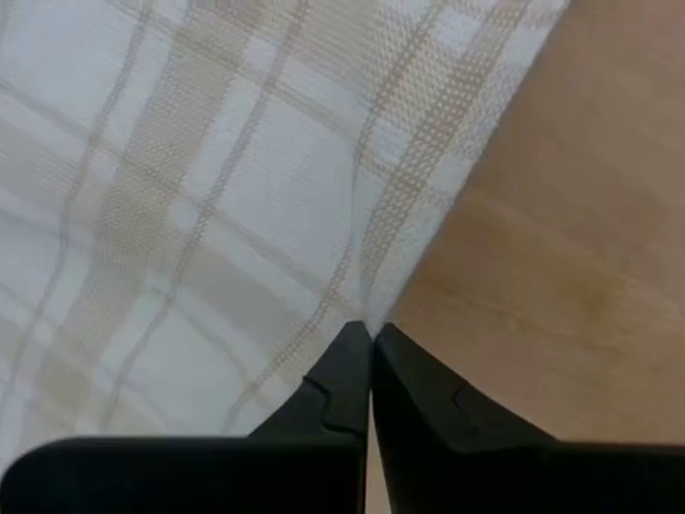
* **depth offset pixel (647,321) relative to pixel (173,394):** -1.2 inches
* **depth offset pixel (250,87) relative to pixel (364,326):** 0.9 inches
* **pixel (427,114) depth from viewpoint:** 4.5 inches
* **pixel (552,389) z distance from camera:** 5.3 inches
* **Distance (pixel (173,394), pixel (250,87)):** 4.1 inches
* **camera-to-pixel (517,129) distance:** 4.7 inches
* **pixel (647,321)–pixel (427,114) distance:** 3.2 inches
